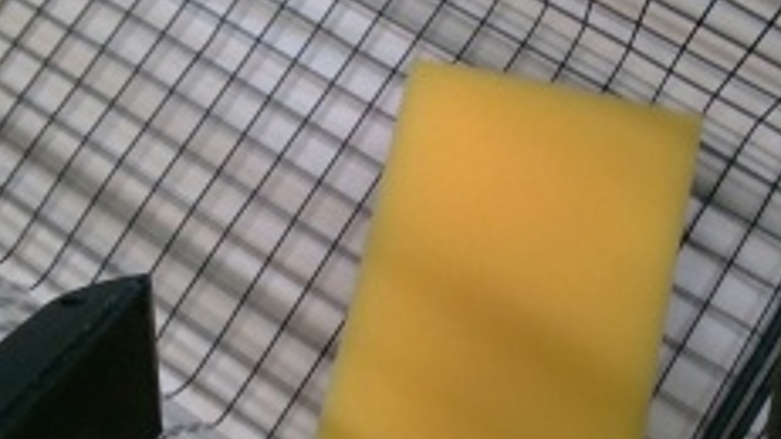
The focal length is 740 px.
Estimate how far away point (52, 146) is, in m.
0.215
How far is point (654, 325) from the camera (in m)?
0.153
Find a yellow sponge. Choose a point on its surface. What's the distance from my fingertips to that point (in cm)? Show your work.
Where the fingertips would meet: at (449, 299), depth ≈ 11.2 cm
Yellow sponge: at (512, 312), depth ≈ 15.5 cm
Ahead = object depth - fingertip depth = 15.5 - 11.2 = 4.3 cm
Right of the fingertips ≈ 1.7 cm
Down from the fingertips ≈ 0.5 cm
Total distance = √(ahead² + right² + down²) = √(4.3² + 1.7² + 0.5²) = 4.7 cm
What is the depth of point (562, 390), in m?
0.150
